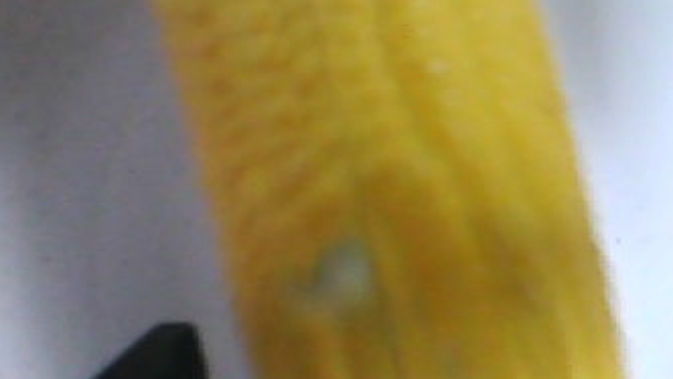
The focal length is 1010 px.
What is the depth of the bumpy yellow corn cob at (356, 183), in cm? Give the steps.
True size ≈ 3.8 cm
Opposite edges: (217, 221), (566, 128)
Size in pixels = √((566 - 217)² + (221 - 128)²) = 361 px
Distance from the camera = focal length × true size / size in pixels = 1010 × 3.8 / 361 = 10.6 cm
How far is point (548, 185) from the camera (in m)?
0.103
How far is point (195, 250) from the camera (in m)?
0.168
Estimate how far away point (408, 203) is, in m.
0.100
